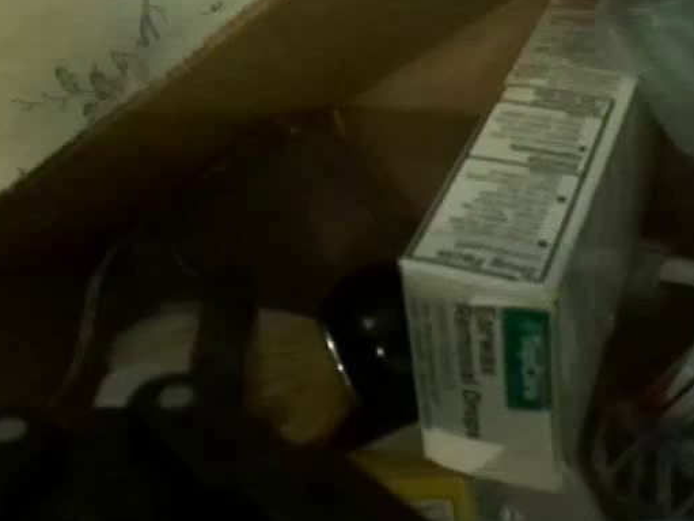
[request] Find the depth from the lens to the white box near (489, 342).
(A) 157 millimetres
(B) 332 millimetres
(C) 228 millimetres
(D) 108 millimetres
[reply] (A) 157 millimetres
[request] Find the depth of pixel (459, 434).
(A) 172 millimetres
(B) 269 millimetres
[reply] (A) 172 millimetres
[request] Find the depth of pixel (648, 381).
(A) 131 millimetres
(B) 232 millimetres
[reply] (B) 232 millimetres
